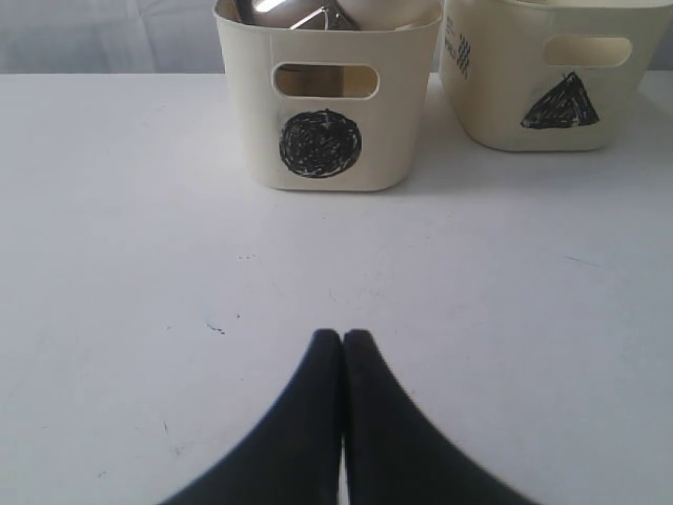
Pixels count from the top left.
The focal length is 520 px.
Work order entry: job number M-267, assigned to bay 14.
How far does the circle bin at (400,158) lie from the point of view of this shot? A rough figure will do. -> 0.44 m.
Tell me the distance from the viewpoint to the bare counter at (126,264). A rough figure will do. -> About 0.38 m from the camera.
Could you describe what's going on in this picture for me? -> Two cream-coloured bins with cut-out handles stand at the far side of a pale, scuffed surface, one marked with a black scribbled circle and the other with a black scribbled triangle. The circle bin holds some items, including something shiny and metallic. Dark gripper fingers reach in from the bottom of the view, and the space in between is empty.
I'd like to know how much farther the spot at pixel (125,215) is than the spot at pixel (281,374) from where the camera is. A rough figure will do. -> The gap is 0.13 m.
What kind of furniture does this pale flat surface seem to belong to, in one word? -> Table
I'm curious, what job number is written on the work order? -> M-267
